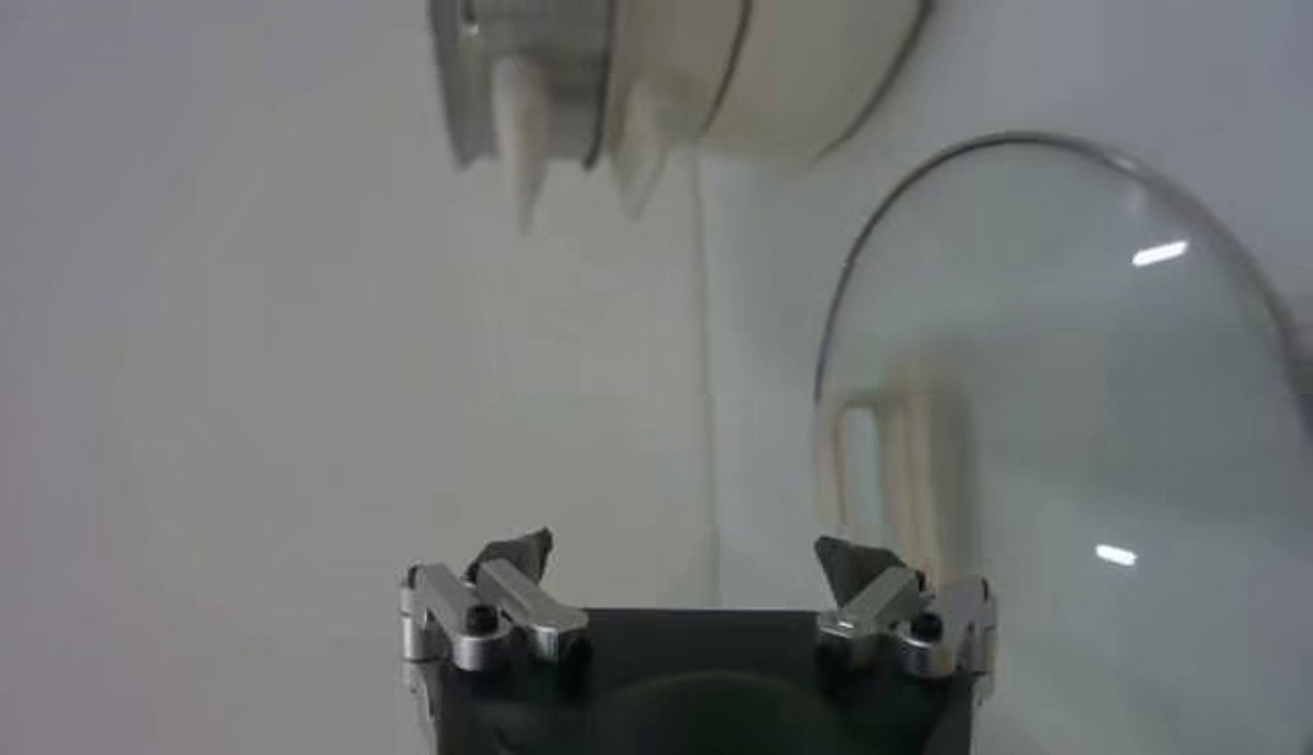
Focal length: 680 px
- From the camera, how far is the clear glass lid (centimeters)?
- 25.5 centimetres
